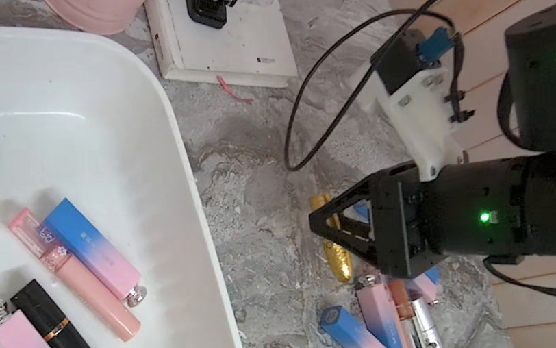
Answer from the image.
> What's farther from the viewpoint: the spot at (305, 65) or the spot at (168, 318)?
spot at (305, 65)
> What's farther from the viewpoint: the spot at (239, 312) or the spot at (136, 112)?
spot at (239, 312)
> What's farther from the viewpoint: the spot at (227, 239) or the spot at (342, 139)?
spot at (342, 139)
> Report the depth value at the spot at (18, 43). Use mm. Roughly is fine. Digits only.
242
